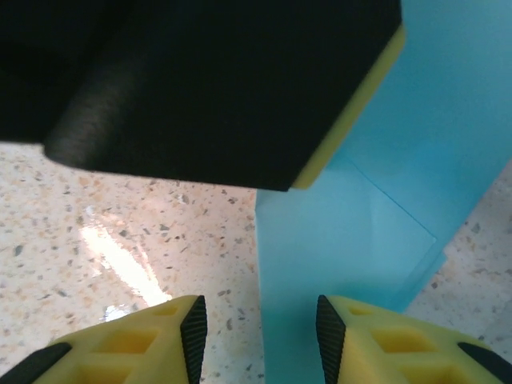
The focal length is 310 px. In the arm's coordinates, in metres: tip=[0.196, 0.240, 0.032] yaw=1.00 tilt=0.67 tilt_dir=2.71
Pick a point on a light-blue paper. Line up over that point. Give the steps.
Light-blue paper: at (363, 236)
Spot straight below the gripper: (269, 300)
Error right in the picture ≈ 0.036 m
Error up in the picture ≈ 0.023 m
Picture right, in the arm's axes = (cos(yaw), sin(yaw)) = (cos(1.00), sin(1.00)) = (0.540, 0.841)
Picture up, in the arm's axes = (-sin(yaw), cos(yaw)) = (-0.841, 0.540)
Move = error right · picture right + error up · picture up = 0.036 · (0.540, 0.841) + 0.023 · (-0.841, 0.540) = (0.000, 0.043) m
Goal = tip + move = (0.196, 0.240) + (0.000, 0.043) = (0.196, 0.283) m
Length of the move = √(0.000² + 0.043²) = 0.043 m
Lined up before moving (within 0.02 m)? 0.043 ≥ 0.02, so no
